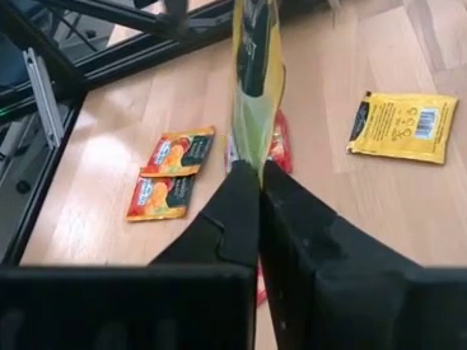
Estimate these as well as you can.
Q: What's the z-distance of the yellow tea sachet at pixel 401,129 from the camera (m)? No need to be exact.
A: Roughly 0.33 m.
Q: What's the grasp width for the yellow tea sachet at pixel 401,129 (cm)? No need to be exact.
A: It's about 7 cm across.
